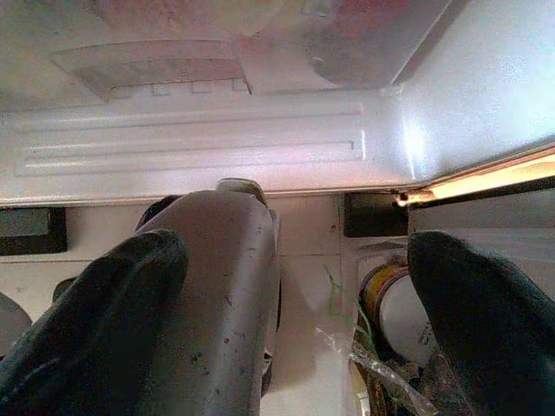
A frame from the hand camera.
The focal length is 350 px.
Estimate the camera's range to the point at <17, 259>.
Close to 56 cm.
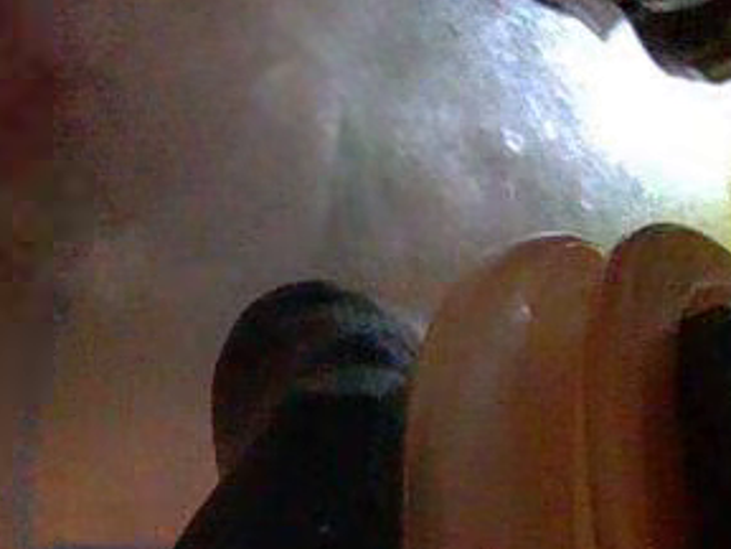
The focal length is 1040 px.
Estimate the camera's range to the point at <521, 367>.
Close to 8 cm.
